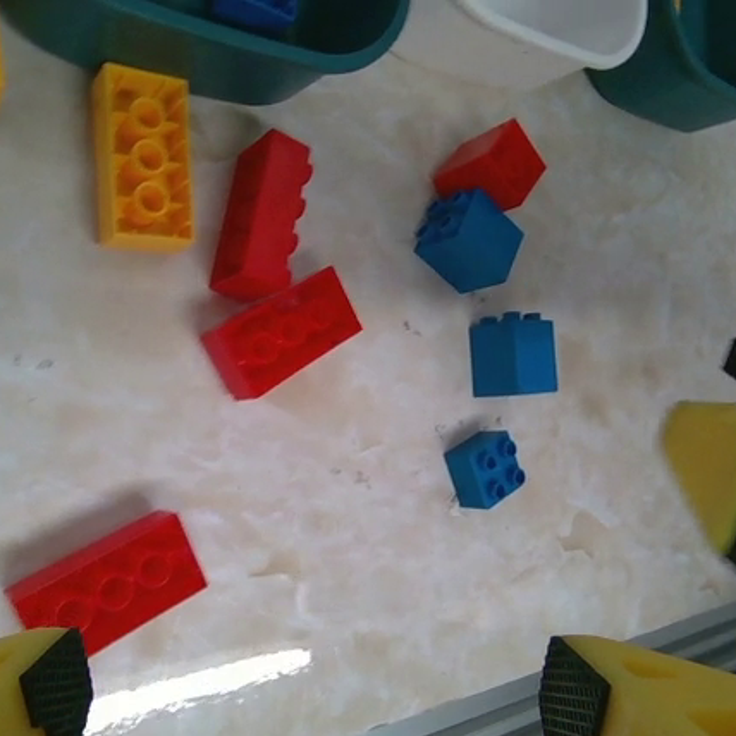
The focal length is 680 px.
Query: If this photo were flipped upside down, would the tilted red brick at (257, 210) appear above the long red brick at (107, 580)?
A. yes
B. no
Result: B
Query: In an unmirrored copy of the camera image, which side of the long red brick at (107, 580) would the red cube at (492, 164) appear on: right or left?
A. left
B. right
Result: B
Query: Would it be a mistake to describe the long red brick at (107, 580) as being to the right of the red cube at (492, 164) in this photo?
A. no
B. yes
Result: B
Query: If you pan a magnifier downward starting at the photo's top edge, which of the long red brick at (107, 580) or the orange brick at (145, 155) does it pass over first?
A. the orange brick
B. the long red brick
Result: A
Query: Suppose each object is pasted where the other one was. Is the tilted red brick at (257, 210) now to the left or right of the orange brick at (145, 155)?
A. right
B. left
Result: B
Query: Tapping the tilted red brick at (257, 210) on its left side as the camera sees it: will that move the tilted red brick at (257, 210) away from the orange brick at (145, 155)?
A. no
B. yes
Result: B
